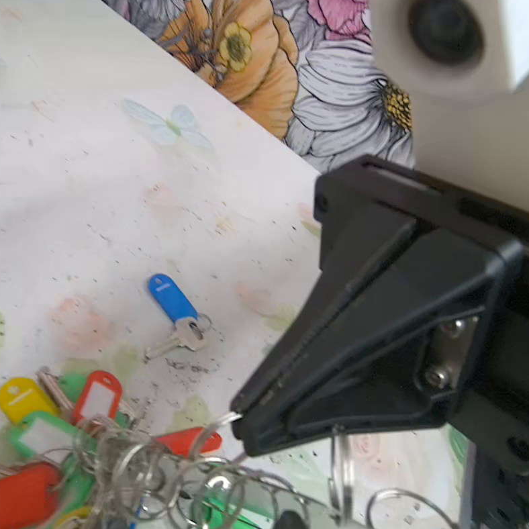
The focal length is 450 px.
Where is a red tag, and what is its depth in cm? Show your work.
Pixel: (16, 501)
Endpoints: (3, 478), (24, 526)
Size in the image = sqrt((24 - 3)^2 + (526 - 478)^2) = 52 px
Real size: about 2.2 cm
Depth = focal length * real size / size in the image = 450 * 2.2 / 52 = 19.0 cm
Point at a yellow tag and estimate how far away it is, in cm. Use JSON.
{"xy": [21, 397], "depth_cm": 24.8}
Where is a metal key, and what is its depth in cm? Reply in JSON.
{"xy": [186, 336], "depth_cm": 33.1}
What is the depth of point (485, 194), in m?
0.142
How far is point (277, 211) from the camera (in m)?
0.510
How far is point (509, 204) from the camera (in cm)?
13.7
